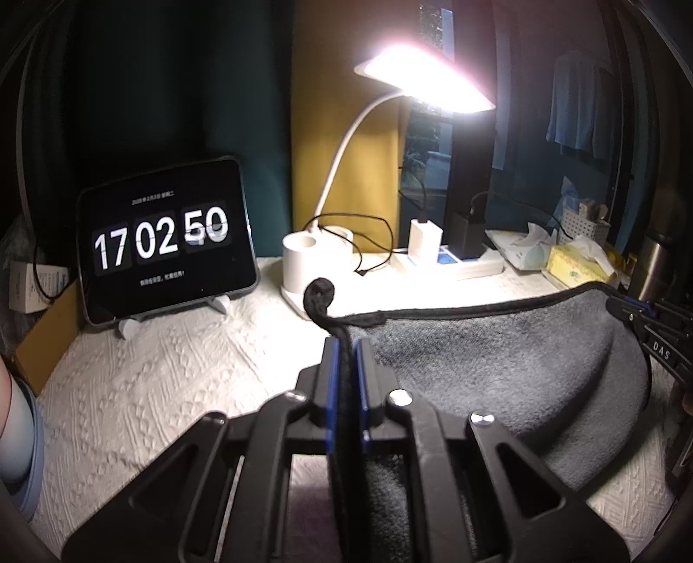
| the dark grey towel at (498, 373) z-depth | 5 inches. |
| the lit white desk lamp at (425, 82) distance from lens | 6 inches. |
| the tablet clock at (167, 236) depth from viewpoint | 11 inches. |
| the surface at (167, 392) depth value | 7 inches. |
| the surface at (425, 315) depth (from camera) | 6 inches. |
